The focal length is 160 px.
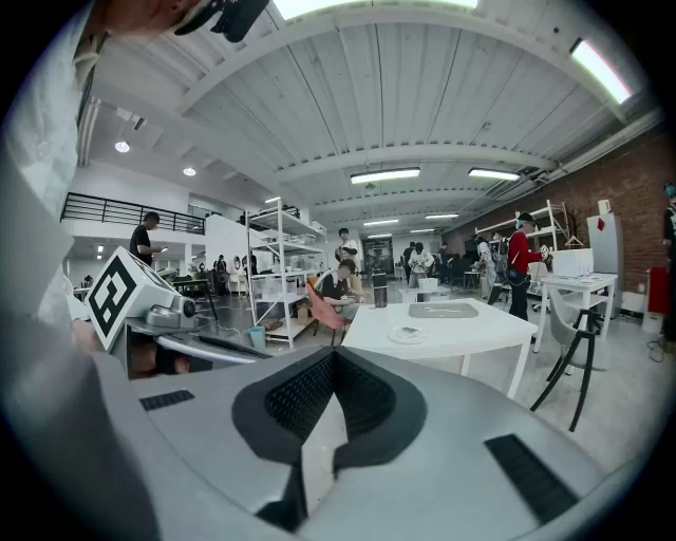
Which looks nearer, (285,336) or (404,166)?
(285,336)

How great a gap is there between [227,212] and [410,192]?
7563 mm

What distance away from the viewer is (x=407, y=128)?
68.87 inches

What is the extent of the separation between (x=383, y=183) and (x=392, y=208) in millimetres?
1484

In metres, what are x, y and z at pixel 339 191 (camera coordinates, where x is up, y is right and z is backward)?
(1.953, 0.062, -3.865)

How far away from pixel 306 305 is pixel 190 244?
7.244 m

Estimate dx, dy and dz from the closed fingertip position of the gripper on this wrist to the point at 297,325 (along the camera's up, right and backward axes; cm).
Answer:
(-83.3, -59.9, -220.4)

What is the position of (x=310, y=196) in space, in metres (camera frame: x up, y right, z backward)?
(1.882, -0.710, -3.939)

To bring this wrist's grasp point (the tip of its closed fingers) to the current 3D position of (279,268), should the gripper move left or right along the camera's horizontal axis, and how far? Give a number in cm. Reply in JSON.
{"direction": "left", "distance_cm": 87.4}

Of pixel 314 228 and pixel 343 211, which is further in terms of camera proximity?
pixel 343 211

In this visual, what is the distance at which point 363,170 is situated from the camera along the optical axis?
293.7 cm

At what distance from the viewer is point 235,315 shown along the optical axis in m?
3.090

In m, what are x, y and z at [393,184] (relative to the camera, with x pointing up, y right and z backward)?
(2.054, 1.384, -3.545)

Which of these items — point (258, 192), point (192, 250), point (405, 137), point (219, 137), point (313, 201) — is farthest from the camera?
point (192, 250)

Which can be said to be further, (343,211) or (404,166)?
(343,211)

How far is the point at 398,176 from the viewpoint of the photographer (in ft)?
8.027

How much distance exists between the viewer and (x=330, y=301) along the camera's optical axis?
80.03 inches

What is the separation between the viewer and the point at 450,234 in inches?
230.08

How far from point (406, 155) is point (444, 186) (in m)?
2.231

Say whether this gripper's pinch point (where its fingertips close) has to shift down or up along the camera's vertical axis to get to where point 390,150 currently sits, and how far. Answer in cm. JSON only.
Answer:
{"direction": "up", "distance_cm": 191.4}

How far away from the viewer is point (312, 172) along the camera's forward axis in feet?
8.367

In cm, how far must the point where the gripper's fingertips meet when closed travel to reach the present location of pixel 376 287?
94.5

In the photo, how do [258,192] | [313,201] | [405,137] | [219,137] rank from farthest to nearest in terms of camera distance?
[258,192] → [313,201] → [405,137] → [219,137]

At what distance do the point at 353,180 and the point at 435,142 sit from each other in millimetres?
1546

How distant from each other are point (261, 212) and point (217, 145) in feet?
3.857

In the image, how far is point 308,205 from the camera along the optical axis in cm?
421.9

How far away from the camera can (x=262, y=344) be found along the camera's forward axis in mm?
1924
